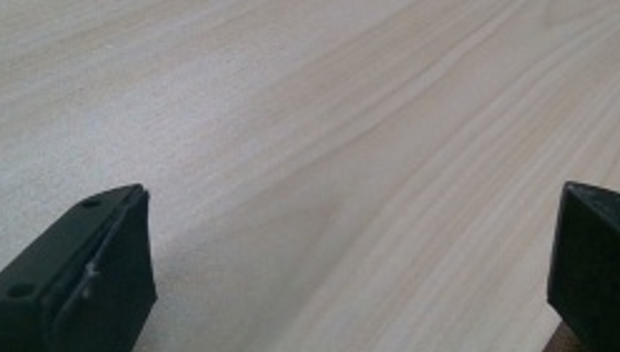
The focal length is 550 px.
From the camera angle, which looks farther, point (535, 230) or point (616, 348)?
point (535, 230)

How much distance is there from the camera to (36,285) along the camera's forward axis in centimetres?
6.4

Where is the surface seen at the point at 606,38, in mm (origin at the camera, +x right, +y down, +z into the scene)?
(131, -60, 243)

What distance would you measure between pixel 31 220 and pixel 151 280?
3.9cm

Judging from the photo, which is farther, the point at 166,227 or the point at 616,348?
the point at 166,227

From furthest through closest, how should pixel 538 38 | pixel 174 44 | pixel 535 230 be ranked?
pixel 538 38 > pixel 535 230 > pixel 174 44

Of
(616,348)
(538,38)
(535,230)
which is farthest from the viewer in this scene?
(538,38)

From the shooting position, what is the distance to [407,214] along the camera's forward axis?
159 millimetres

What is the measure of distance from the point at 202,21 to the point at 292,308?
0.085 metres

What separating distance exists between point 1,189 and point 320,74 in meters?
0.093

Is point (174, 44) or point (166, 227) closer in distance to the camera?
point (166, 227)

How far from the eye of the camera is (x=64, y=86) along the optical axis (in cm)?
13.3

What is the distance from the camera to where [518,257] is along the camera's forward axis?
0.170 m

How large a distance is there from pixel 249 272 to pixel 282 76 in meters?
0.060

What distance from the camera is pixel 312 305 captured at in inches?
5.36

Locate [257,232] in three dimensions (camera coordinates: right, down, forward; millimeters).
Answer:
(-13, 14, 138)

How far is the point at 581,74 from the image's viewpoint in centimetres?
22.4

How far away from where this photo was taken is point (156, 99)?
0.142 metres

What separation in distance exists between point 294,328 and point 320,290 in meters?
0.012

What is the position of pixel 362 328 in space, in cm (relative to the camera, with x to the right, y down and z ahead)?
(1.3, 3.9, 13.9)

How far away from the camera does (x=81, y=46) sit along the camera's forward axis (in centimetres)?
13.9

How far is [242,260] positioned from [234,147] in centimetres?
3.1

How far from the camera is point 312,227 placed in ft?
0.476
